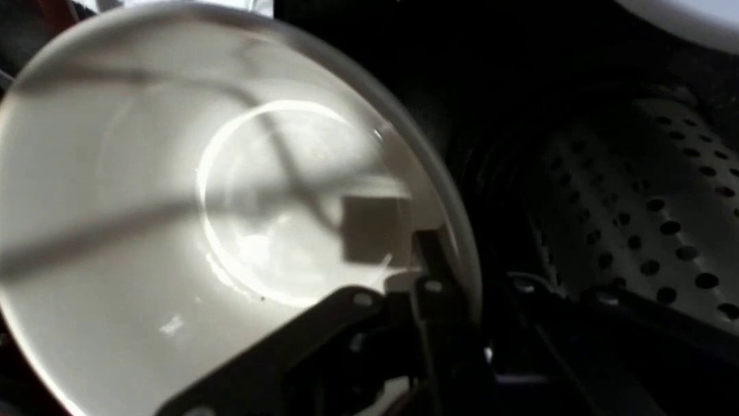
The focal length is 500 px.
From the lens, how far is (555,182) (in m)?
0.300

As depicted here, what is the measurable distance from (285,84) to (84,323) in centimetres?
11.0

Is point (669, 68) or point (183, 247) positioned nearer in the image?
point (183, 247)

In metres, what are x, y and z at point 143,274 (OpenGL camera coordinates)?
(-0.089, -0.026, -0.195)

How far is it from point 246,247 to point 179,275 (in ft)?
0.096

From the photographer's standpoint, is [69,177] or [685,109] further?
[685,109]

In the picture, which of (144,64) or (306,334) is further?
(144,64)

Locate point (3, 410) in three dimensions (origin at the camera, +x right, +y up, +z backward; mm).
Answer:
(-173, -95, -233)

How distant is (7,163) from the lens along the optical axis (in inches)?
5.68

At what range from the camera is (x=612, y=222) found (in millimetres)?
250

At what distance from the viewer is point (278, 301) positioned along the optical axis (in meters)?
0.220

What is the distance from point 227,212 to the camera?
0.208m

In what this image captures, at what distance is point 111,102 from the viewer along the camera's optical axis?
0.154 meters

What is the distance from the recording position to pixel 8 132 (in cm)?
13.9

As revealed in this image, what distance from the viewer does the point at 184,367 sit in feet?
0.645

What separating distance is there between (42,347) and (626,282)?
0.758ft

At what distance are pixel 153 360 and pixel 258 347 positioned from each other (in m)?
0.111

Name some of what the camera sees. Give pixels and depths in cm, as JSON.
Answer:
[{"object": "grey bowl", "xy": [111, 165], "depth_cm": 17.2}]
